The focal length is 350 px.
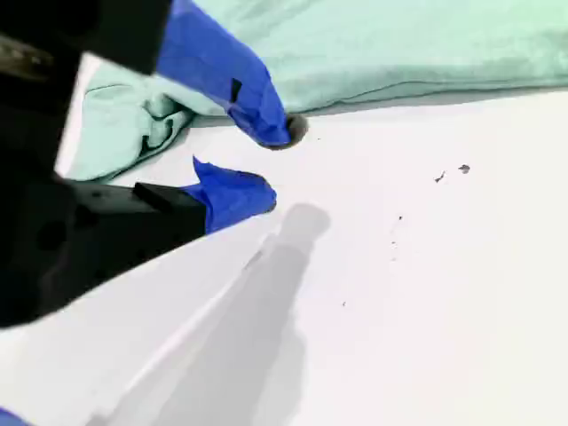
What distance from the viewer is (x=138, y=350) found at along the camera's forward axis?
14.6cm
